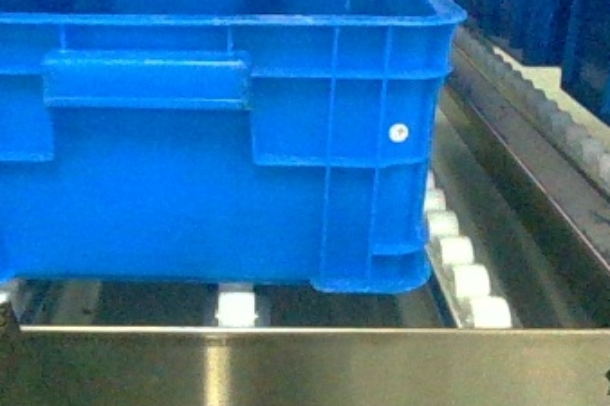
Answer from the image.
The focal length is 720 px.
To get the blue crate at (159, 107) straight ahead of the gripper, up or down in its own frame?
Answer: The gripper should go down.
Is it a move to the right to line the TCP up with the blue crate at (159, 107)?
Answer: No
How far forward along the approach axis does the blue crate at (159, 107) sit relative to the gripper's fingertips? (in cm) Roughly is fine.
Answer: 25 cm or so.
